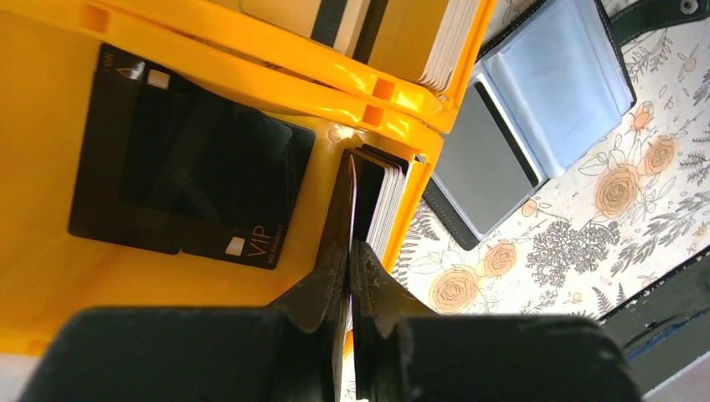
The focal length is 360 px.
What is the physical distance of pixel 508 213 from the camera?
9.60 inches

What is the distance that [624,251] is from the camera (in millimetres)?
294

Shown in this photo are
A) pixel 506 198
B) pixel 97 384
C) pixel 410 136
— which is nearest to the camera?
pixel 97 384

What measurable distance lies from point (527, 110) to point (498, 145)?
0.088 ft

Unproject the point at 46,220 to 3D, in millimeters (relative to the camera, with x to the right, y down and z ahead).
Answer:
(-154, 8, 177)

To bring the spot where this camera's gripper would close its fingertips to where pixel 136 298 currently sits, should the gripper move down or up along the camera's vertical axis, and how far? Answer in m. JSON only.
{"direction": "down", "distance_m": 0.026}

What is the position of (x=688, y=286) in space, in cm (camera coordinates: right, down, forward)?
(30.3, 7.4, 32.5)

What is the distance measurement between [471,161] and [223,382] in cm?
21.6

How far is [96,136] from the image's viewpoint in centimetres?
17.4

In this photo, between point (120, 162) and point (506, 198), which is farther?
point (506, 198)

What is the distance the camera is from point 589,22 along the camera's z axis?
8.37 inches

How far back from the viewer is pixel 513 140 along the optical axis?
0.227m

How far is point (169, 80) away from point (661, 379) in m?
0.496

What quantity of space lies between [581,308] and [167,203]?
1.066 feet

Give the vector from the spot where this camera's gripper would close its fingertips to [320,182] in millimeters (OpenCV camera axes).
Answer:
(-19, -31, 61)

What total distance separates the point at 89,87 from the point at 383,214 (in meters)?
0.150

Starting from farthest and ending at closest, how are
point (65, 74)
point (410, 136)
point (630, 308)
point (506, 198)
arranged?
point (630, 308) → point (506, 198) → point (65, 74) → point (410, 136)

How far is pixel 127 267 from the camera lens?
0.182 metres

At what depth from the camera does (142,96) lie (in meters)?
0.175

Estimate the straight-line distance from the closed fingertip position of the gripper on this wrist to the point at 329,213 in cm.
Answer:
6.9

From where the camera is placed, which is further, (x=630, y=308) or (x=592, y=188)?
(x=630, y=308)

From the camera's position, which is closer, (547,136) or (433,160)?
(433,160)

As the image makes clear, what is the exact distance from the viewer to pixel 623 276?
30.3cm

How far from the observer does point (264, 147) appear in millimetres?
196

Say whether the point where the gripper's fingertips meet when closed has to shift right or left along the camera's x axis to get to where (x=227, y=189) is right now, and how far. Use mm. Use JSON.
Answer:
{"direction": "left", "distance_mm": 69}

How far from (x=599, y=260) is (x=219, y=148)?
0.975 feet

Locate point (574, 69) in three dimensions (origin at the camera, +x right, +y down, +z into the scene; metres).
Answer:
(0.134, -0.083, 0.219)
